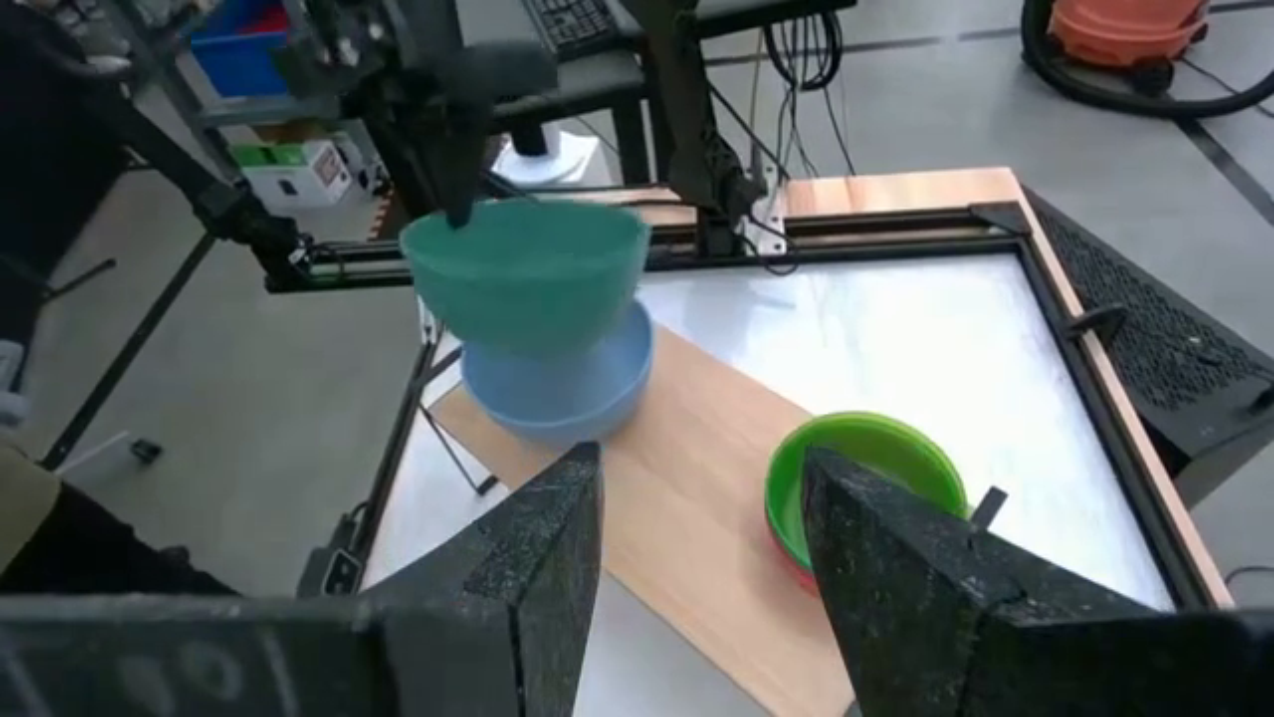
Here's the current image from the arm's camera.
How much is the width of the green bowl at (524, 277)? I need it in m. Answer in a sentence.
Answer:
The span of the green bowl at (524, 277) from edge to edge is 0.125 meters.
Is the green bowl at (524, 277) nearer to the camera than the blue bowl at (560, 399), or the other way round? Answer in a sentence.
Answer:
Between the blue bowl at (560, 399) and the green bowl at (524, 277), the one that comes first in depth is the green bowl.
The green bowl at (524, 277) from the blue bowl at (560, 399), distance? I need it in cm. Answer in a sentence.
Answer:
distance from the green bowl at (524, 277) to the blue bowl at (560, 399) is roughly 15.7 centimeters
